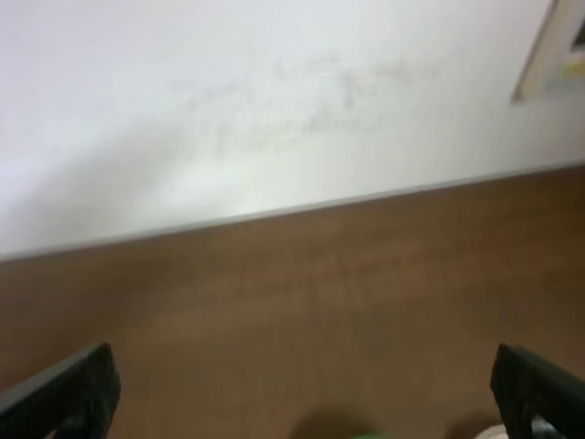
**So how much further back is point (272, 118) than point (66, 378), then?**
~34.0 centimeters.

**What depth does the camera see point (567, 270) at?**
~43.7 centimeters.

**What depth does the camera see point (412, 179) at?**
~52.7 centimeters.

